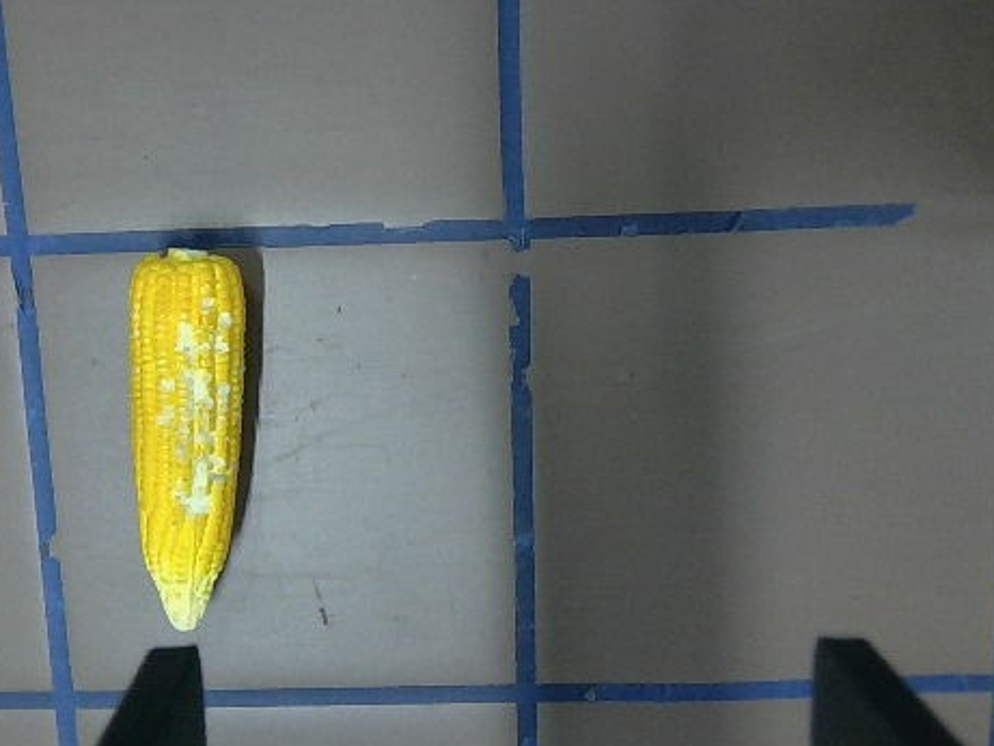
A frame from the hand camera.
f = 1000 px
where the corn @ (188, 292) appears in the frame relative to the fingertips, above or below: above
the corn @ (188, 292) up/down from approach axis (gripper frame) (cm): 3 up
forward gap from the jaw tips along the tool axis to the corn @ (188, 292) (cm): 29
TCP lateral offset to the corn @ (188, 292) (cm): 12 left
